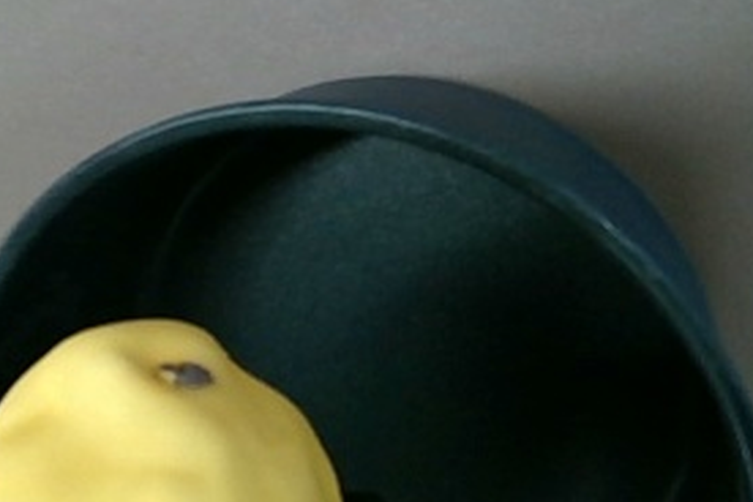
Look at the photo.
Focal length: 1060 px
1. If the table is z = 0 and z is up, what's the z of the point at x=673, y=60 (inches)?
0.0 in
